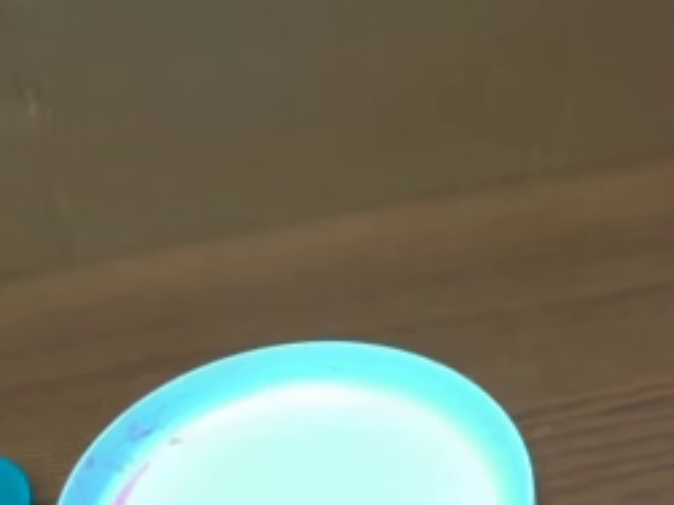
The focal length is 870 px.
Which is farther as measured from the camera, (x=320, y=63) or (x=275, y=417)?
(x=320, y=63)

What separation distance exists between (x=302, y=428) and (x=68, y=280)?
28.4 centimetres

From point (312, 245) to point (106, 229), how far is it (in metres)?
0.163

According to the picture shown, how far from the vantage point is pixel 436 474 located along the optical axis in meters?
0.353

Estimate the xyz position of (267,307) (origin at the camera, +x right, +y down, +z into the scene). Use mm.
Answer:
(-43, 33, 525)

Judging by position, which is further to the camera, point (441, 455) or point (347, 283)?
point (347, 283)

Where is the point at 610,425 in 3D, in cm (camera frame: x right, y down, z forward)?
(11.5, 7.4, 38.2)

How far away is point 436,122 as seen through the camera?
2.008 feet

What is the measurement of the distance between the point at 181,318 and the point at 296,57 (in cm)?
19.4

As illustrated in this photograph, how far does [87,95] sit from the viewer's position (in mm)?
592

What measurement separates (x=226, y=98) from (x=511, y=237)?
0.699 feet

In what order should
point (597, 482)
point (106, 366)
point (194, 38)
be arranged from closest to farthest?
point (597, 482), point (106, 366), point (194, 38)

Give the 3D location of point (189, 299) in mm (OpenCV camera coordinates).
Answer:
(-95, 30, 549)

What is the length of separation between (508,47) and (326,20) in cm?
12.3

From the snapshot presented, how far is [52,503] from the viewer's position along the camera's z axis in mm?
392

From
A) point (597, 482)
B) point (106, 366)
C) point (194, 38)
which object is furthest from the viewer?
point (194, 38)

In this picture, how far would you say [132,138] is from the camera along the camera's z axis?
60.7 centimetres

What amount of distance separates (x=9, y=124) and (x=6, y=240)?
0.091 m

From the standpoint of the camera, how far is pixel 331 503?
0.351 meters

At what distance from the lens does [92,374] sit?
0.489 meters

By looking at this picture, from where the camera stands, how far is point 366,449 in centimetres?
37.3

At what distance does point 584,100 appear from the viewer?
0.610m
